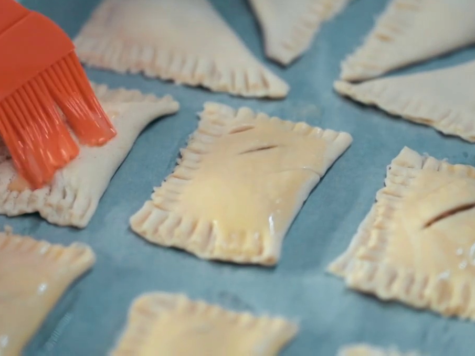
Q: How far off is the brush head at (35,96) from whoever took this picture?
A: Its depth is about 36.4 cm.
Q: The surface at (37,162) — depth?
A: Maybe 36.4 cm.
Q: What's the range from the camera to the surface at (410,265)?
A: 34.1 cm.
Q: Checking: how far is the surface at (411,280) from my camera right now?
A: It's roughly 33.8 cm from the lens.
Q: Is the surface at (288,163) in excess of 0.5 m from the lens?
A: no
